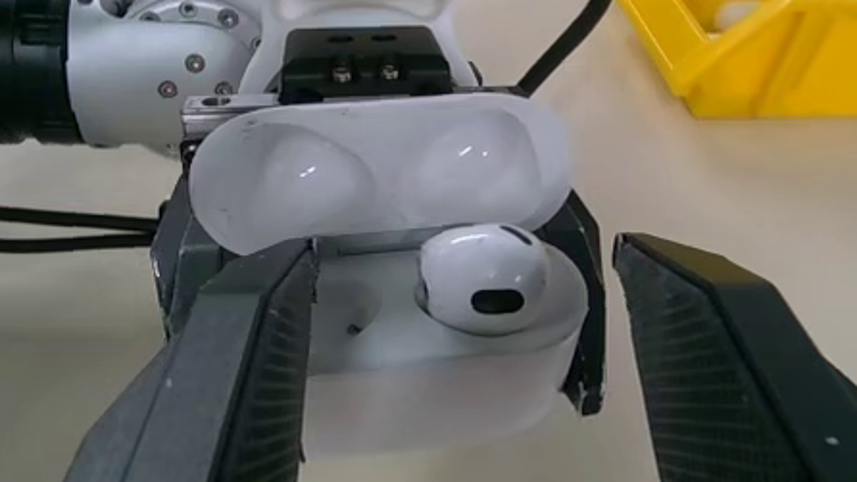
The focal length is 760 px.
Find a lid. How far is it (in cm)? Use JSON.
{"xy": [387, 166], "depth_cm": 11.0}
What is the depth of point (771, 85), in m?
0.36
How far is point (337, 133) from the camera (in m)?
0.11
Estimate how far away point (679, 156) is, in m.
0.35
